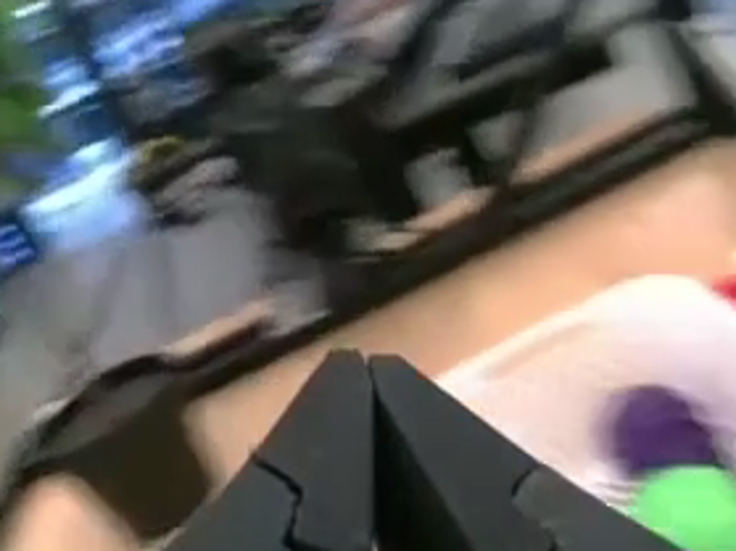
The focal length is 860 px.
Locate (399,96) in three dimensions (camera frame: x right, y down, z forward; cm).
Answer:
(4.1, -25.0, 119.0)

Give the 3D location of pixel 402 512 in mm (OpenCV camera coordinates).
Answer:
(3, 23, 86)

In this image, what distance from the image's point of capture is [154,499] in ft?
1.98

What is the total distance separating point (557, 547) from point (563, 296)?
607mm

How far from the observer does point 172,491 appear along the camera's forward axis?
608 millimetres

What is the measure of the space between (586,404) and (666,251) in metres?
0.21

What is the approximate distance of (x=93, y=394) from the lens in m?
0.64

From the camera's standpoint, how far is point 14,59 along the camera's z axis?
0.53 meters

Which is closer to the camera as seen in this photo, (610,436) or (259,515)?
(259,515)

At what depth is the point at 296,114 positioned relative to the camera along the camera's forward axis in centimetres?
58.8

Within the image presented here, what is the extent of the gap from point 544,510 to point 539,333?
0.41 metres

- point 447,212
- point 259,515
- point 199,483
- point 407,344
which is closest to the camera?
point 259,515

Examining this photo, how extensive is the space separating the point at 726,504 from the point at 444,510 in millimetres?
308

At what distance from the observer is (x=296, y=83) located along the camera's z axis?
607 millimetres

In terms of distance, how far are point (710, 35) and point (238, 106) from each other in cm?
41.0

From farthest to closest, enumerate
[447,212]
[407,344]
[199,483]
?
[447,212], [407,344], [199,483]

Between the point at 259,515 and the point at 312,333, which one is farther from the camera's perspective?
the point at 312,333

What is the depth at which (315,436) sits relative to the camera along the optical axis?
3.23 inches

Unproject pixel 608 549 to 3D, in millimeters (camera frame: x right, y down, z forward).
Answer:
(17, 19, 63)

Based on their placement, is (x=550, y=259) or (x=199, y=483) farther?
(x=550, y=259)

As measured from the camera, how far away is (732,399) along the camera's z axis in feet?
1.35

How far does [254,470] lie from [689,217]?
65.2cm

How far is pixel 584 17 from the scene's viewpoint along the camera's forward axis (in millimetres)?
743
